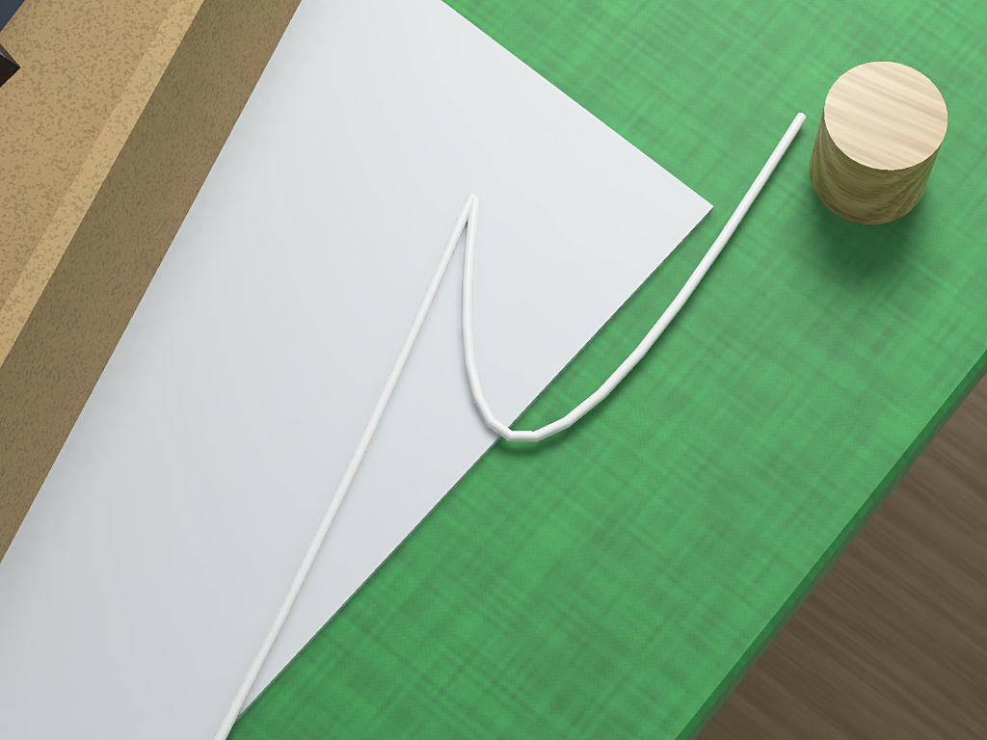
The camera is separated from the cylinder seen at 877,142 by 67.9 cm.
Along the camera's viewing axis, the surface at 103,300 is 66.4 cm out.
The surface at 973,632 appears at a camera distance of 136.0 cm.
Measured in 3D, the distance from the cylinder seen at 877,142 to the surface at 25,64 is 26.1 cm.
The estimated depth of the surface at 706,561 from the camera is 66.7 cm.
A string stretched from the surface at 103,300 to the surface at 973,632 would measure 81.5 cm.
